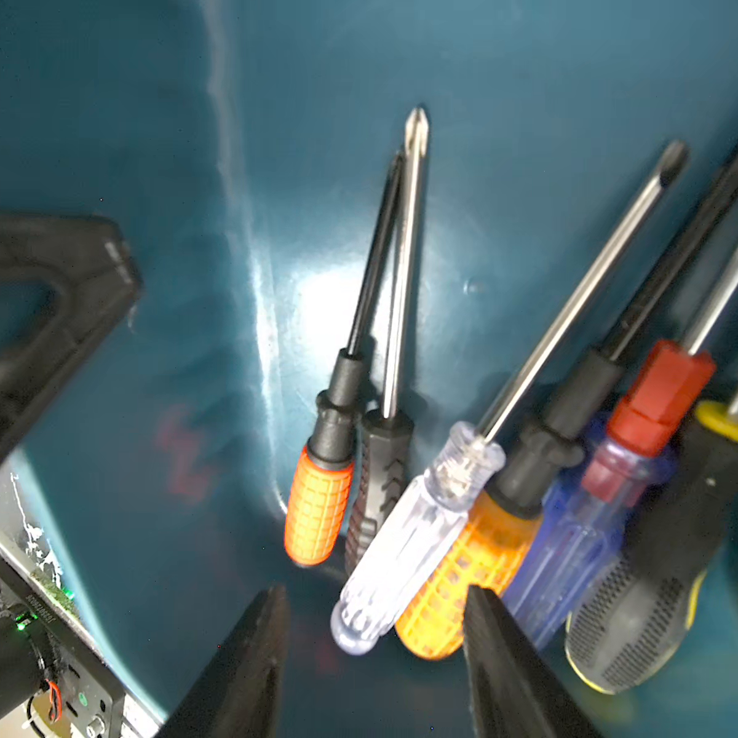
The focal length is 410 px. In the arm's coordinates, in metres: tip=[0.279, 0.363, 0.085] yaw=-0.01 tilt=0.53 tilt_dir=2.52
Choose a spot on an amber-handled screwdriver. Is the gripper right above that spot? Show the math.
Amber-handled screwdriver: at (481, 556)
Going straight down, the gripper lands at: (414, 560)
Error right in the picture ≈ 0.017 m
Error up in the picture ≈ 0.002 m
Picture right, in the arm's axes = (cos(yaw), sin(yaw)) = (cos(-0.01), sin(-0.01)) = (1.000, -0.010)
Picture up, in the arm's axes = (-sin(yaw), cos(yaw)) = (0.010, 1.000)
Move = error right × picture right + error up × picture up = 0.017 × (1.000, -0.010) + 0.002 × (0.010, 1.000) = (0.017, 0.002) m
Target = tip + move = (0.279, 0.363) + (0.017, 0.002) = (0.296, 0.365) m
Length of the move = √(0.017² + 0.002²) = 0.017 m
Lined up (within 0.02 m)? 0.017 < 0.02, so yes
